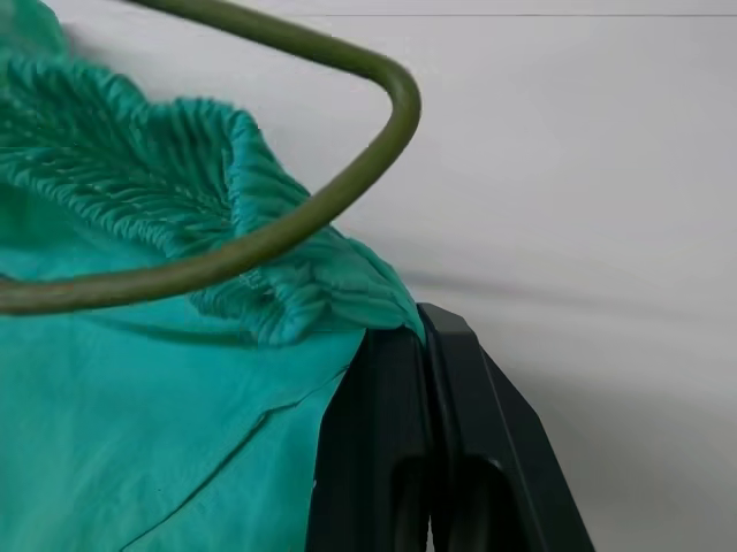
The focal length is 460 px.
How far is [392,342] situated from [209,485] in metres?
0.069

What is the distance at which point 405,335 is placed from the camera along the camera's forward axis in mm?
76

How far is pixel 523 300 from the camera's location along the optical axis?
0.162 metres

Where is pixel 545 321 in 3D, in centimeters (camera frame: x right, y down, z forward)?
(6.4, 1.5, 15.7)

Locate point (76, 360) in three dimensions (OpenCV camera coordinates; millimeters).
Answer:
(-89, 26, 140)

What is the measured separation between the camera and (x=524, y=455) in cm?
6.0

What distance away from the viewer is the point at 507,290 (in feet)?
0.541

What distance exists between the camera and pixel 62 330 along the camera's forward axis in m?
0.141

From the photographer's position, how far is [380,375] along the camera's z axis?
0.223ft

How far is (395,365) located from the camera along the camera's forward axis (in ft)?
0.229

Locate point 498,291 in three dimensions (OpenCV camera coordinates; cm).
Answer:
(5.0, 0.5, 16.5)

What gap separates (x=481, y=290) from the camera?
0.166m

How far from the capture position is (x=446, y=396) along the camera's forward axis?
0.066m
